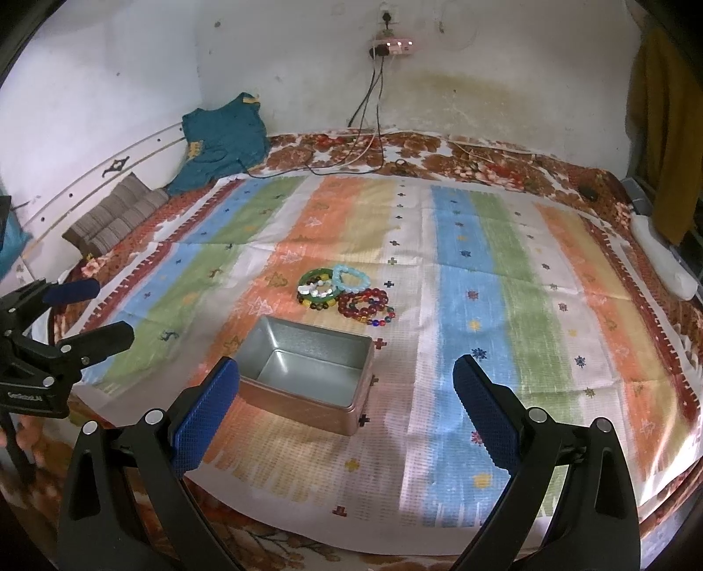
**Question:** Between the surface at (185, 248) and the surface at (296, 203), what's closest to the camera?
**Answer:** The surface at (185, 248)

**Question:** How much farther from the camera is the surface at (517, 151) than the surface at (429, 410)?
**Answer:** 562 mm

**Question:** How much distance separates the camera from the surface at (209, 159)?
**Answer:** 868 mm

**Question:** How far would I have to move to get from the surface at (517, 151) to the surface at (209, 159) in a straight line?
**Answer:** 1228 mm

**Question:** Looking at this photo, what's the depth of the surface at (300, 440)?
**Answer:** 255 mm

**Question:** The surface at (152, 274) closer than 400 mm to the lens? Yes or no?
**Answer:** No

